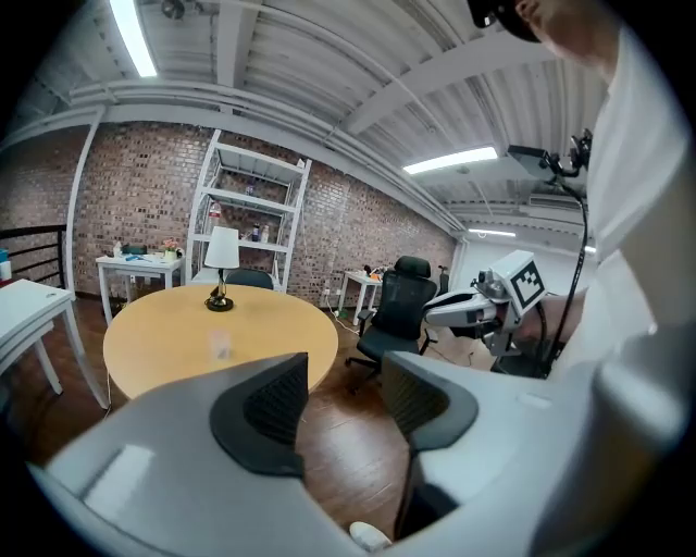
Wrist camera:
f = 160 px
From this vantage point, how far off is the spot at pixel [358, 284], in centimetres?
331
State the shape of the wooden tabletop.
The wooden tabletop is round.
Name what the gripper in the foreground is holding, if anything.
Nothing; its jaws are open and empty.
How far from the spot at pixel [447, 245] is the spot at pixel [275, 279], in centimetres?
581
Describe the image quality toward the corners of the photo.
The corners fade to black, with strong fisheye distortion bending the scene near the edges.
In terms of depth, which comes first from the camera: the spot at pixel [275, 279] or the spot at pixel [333, 306]?
spot at pixel [275, 279]
Is the spot at pixel [395, 156] in front of the faint cup @ [221, 346], as seen from the camera?
Nope
